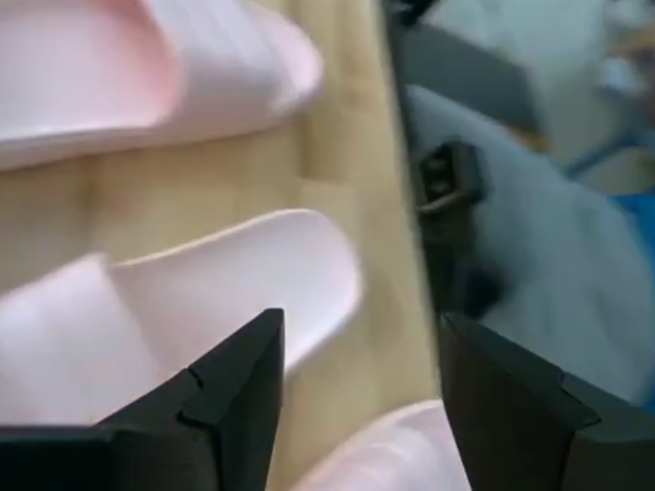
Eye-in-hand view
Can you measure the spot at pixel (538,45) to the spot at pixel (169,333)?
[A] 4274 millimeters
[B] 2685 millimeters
[B]
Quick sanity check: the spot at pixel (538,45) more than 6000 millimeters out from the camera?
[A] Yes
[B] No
[B]
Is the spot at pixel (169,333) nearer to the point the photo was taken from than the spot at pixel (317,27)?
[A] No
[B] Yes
[B]
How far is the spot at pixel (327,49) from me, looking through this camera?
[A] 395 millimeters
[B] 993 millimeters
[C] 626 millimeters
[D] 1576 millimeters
[A]
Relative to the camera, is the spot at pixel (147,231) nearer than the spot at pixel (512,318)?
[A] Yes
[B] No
[A]
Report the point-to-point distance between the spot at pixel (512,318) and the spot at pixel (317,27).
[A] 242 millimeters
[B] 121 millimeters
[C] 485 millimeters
[C]
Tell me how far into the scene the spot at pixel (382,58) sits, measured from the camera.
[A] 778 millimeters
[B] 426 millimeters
[B]
